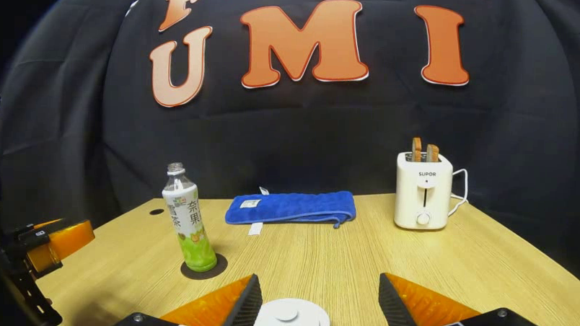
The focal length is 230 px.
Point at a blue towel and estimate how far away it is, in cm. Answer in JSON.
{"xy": [280, 206], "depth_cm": 62.2}
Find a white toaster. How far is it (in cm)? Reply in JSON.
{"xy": [425, 177], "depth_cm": 45.7}
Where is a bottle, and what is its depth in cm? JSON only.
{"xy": [181, 192], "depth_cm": 30.2}
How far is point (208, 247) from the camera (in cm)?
35.7
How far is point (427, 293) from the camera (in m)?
0.106
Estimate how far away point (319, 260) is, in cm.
41.2
